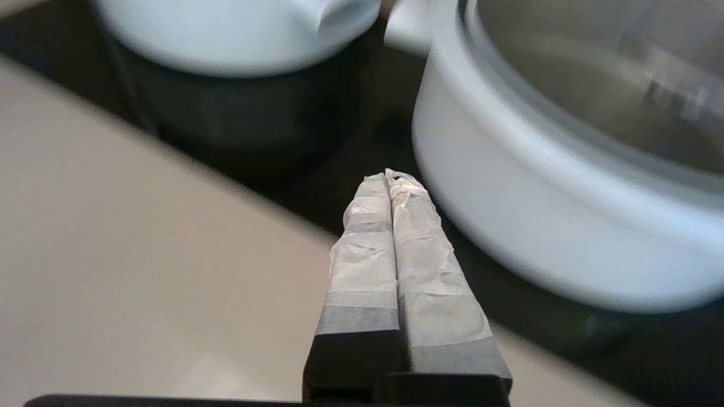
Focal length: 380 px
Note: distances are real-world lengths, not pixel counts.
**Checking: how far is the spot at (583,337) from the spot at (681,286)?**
about 3.0 inches

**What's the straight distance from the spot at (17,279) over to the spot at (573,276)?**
about 16.1 inches

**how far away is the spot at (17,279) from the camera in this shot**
about 10.7 inches

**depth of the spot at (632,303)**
about 11.5 inches

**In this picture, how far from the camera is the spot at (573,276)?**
about 10.9 inches

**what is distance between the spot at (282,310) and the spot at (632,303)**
about 10.7 inches

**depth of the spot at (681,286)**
about 10.7 inches

